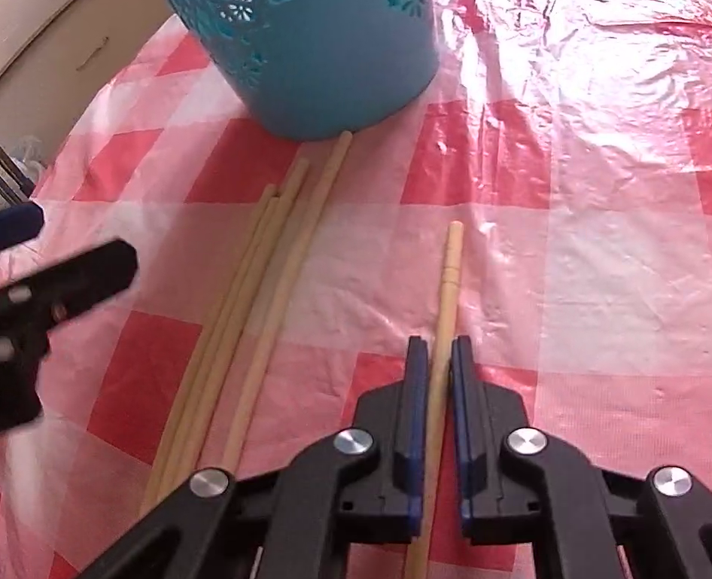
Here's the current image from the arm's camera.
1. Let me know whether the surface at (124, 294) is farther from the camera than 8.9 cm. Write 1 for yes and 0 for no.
1
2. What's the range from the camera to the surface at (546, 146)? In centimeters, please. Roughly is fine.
16
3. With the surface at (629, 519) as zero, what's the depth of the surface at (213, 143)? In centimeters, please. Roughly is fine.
16
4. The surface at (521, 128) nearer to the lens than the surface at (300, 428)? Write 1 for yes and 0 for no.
0
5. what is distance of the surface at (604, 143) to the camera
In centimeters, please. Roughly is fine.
15
